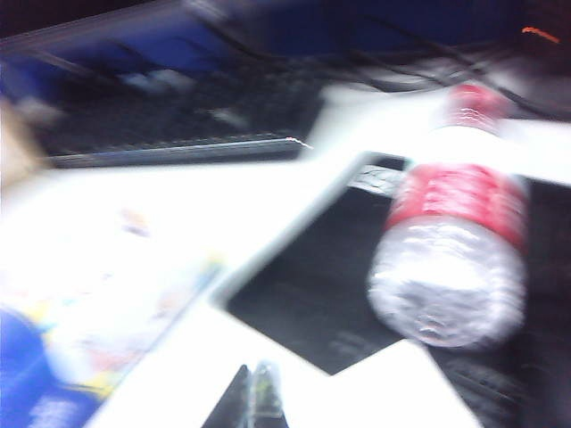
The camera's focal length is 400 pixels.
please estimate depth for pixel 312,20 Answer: Roughly 52.8 centimeters
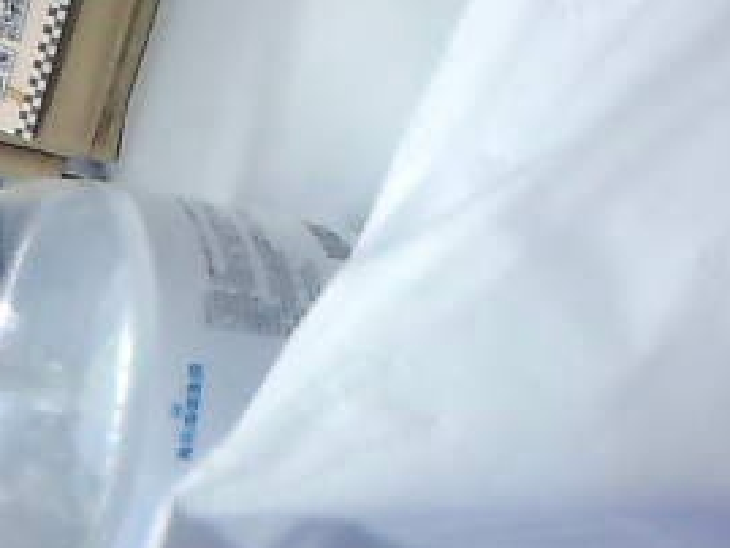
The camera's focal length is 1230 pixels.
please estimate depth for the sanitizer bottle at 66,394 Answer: Roughly 22.3 centimeters
